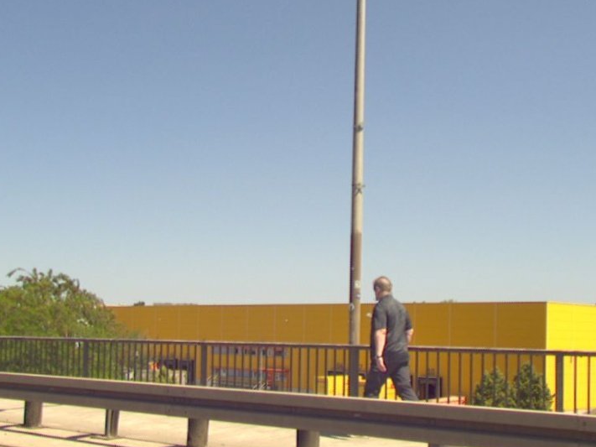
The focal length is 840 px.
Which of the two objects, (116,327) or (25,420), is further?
(116,327)

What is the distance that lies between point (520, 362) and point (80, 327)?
3868cm

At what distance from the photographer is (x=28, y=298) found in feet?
143

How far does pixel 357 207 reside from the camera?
1092 cm

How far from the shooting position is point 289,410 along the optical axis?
727 centimetres

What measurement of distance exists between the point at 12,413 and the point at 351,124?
19.7ft

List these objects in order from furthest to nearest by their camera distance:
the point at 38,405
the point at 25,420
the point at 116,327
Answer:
the point at 116,327 → the point at 25,420 → the point at 38,405

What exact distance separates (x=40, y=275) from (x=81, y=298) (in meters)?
3.60

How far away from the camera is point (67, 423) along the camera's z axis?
10.1 metres

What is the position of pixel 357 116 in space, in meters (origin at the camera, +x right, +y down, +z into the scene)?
(0.75, -1.33, 11.11)

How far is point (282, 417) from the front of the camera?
7.21 metres

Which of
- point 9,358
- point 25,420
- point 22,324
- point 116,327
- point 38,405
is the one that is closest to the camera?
point 38,405

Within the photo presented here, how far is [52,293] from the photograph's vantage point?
5065cm

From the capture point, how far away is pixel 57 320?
52.5 meters

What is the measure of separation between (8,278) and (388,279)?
4332cm

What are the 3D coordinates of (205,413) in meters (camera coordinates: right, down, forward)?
(-0.87, 1.73, 7.70)

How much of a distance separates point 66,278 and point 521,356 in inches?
1721

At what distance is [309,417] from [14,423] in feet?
15.8

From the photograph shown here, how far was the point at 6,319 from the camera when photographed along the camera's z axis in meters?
42.6

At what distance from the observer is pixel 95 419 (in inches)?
415

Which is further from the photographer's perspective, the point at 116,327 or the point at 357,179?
the point at 116,327

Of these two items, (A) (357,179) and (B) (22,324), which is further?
(B) (22,324)

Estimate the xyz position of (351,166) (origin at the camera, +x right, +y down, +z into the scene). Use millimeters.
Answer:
(659, -689, 10903)
